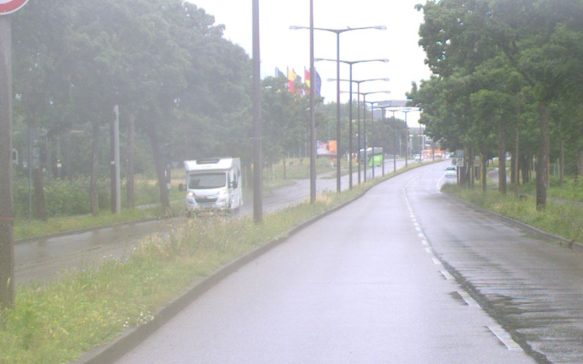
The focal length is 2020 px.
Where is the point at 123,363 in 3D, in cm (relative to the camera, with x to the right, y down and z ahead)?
(-130, 140, 1567)

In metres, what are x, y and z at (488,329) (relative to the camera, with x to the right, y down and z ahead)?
(1.93, 1.43, 19.75)

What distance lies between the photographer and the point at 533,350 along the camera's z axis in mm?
17328

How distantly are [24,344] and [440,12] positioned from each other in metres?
54.3

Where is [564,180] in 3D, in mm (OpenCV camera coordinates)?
(9409, -64, 69416)

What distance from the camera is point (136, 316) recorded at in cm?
1812

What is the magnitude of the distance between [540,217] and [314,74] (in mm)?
48831

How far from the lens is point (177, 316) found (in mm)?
19685

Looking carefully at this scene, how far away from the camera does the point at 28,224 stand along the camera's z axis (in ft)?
196

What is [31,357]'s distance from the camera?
1345 centimetres

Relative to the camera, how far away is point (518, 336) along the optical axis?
18.8m

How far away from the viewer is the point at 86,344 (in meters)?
15.0

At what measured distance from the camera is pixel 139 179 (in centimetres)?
1674

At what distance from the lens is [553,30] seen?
190ft
